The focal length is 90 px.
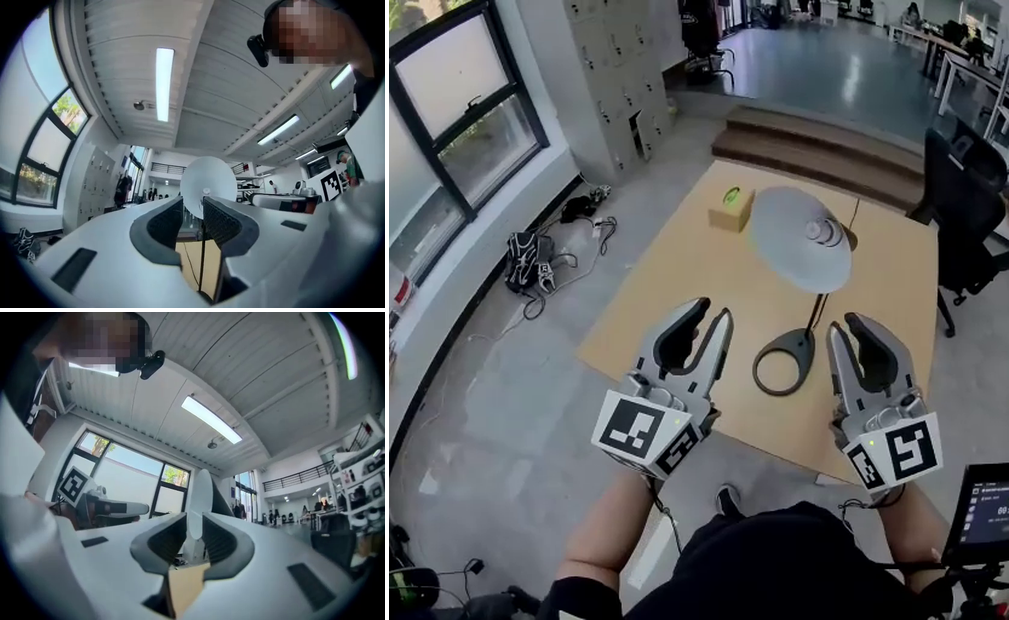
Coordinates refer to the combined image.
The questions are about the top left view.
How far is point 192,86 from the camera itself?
4.155 ft

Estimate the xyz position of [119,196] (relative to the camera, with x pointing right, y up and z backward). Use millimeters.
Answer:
(-2188, -1240, -2090)

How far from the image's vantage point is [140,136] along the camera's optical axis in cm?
263.9

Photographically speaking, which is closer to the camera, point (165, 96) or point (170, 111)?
point (165, 96)

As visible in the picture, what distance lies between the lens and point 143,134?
2554 mm

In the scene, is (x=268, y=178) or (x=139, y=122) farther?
(x=268, y=178)

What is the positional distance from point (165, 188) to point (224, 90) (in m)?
6.432

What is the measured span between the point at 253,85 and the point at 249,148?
88.70 inches

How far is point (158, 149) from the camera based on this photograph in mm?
2812

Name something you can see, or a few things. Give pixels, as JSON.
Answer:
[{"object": "shade", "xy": [209, 184]}]

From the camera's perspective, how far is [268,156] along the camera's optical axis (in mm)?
3074

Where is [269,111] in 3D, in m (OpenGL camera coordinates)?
(1.625, 0.924, -1.474)

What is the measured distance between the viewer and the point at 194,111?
175.5 cm

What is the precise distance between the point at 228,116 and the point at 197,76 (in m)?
1.031

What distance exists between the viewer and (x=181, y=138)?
266.4 cm

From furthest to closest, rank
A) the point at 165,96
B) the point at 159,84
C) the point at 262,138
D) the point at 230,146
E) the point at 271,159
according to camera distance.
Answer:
the point at 271,159 → the point at 230,146 → the point at 262,138 → the point at 165,96 → the point at 159,84

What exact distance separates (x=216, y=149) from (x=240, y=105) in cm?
183.4

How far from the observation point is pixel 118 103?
1.489 meters
